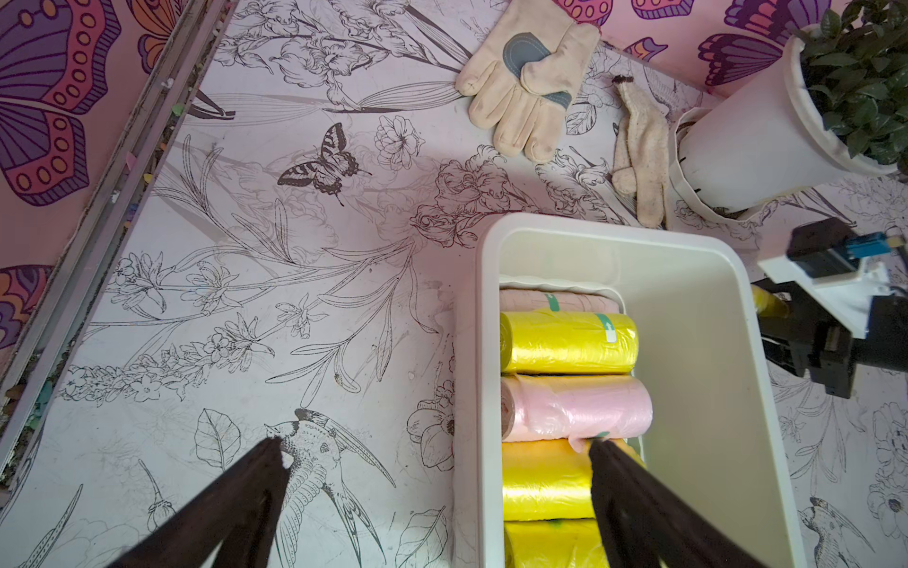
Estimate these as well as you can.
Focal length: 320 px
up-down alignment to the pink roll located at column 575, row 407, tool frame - 10.7cm down
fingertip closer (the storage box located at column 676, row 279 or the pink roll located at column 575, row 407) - the pink roll
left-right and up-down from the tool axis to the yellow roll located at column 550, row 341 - 8.9cm right and 6.9cm down
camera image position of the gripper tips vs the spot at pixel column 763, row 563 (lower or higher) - higher
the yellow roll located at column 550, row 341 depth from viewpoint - 25.4cm
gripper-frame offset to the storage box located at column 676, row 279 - 20.2cm right, 3.4cm down and 17.8cm forward
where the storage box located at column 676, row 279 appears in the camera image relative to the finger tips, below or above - above
